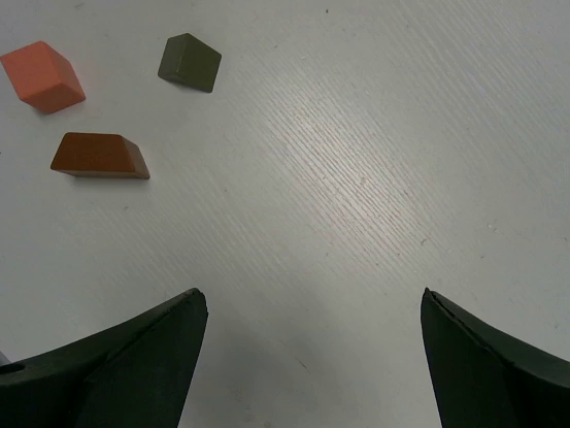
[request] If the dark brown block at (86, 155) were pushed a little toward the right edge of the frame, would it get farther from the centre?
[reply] No.
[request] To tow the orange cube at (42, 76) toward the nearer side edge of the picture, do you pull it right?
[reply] No.
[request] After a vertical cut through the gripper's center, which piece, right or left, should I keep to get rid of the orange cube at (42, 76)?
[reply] Right.
